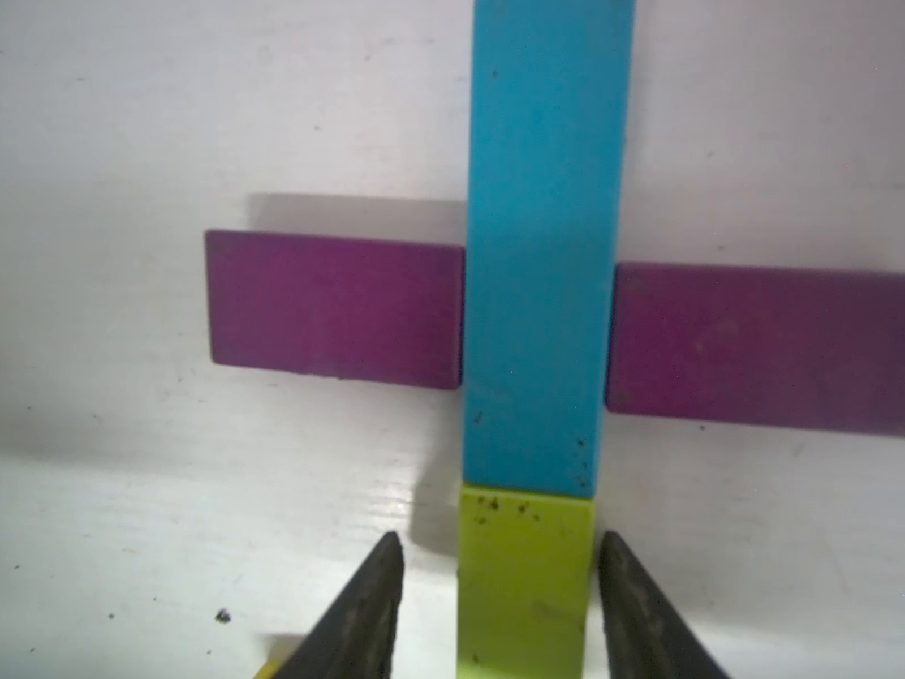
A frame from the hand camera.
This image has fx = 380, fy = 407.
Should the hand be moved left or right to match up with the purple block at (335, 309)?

left

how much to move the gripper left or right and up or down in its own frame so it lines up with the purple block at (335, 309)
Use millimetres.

left 32 millimetres / up 59 millimetres

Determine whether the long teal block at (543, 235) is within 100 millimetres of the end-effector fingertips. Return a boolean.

true

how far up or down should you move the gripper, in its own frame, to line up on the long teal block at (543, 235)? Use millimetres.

up 73 millimetres

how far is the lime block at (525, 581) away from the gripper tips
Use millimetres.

18 millimetres

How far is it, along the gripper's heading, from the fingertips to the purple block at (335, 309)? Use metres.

0.007 metres

